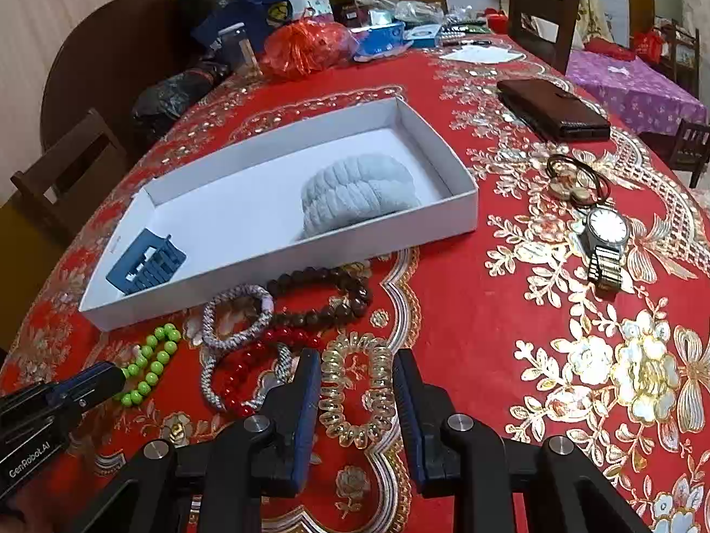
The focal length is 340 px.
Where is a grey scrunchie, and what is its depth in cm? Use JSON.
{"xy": [357, 188], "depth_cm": 20.6}
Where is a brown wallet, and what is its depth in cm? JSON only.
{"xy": [556, 115], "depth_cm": 27.9}
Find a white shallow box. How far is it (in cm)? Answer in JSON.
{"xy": [230, 208], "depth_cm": 31.7}
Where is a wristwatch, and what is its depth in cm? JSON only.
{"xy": [608, 230], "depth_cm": 17.6}
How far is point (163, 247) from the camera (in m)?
0.255
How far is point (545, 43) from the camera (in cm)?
56.2
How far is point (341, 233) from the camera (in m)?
0.204
